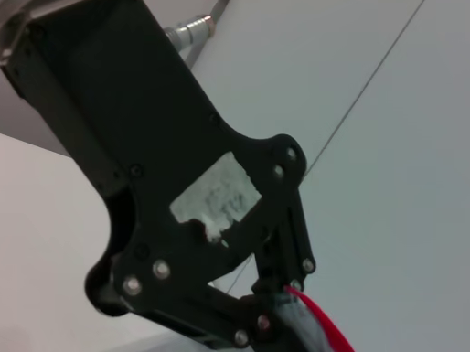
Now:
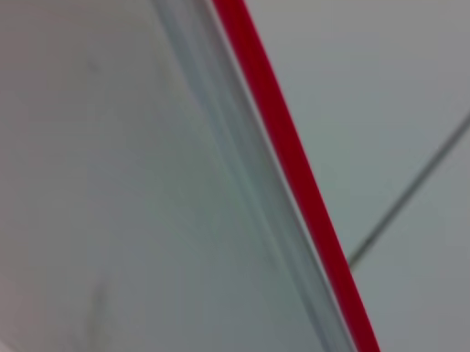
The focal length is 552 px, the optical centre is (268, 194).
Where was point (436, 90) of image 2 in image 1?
out of view
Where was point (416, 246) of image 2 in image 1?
out of view
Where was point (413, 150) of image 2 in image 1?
out of view
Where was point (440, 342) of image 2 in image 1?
out of view
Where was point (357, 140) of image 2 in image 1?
out of view
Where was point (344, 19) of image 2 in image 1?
out of view
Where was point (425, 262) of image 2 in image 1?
out of view
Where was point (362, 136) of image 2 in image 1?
out of view
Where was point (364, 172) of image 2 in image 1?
out of view
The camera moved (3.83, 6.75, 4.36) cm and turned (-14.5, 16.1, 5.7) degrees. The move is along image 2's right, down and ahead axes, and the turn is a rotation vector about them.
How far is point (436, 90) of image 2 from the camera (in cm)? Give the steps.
Match in image 1: out of view, so can't triangulate
Depth ≈ 32.3 cm
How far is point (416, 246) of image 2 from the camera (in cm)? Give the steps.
Match in image 1: out of view, so can't triangulate
Depth ≈ 31.7 cm
